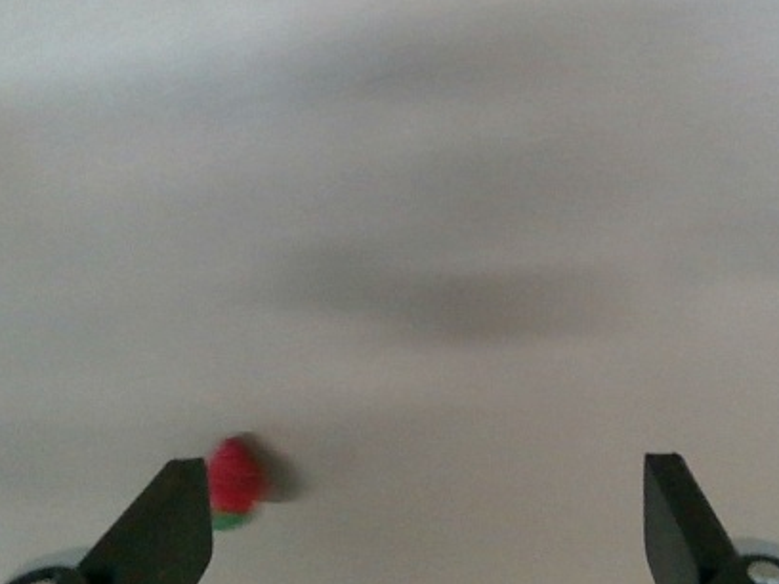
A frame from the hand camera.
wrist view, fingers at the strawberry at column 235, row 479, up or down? Down
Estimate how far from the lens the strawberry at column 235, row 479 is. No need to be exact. 339 millimeters
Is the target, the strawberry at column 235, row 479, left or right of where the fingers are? Left
